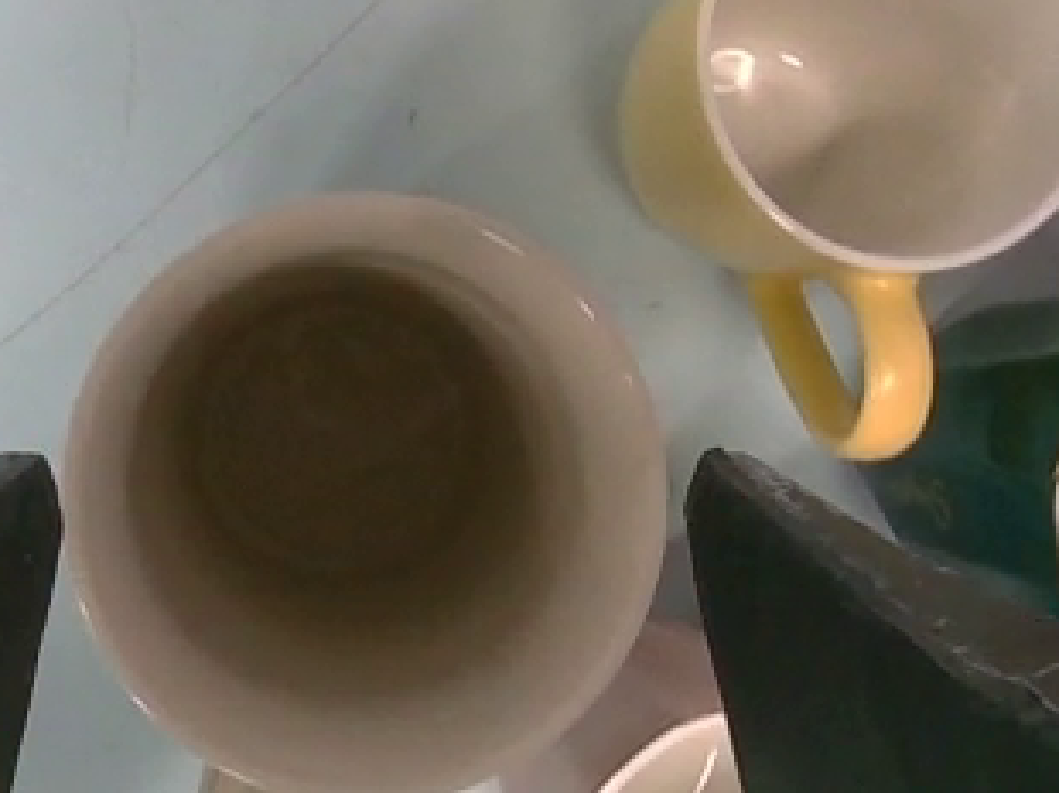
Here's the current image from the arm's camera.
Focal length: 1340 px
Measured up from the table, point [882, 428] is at 94 mm.
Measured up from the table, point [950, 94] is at 52 mm.
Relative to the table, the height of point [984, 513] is 83 mm.
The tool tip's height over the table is 191 mm.
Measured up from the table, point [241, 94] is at 0 mm.
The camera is 340 mm above the table.
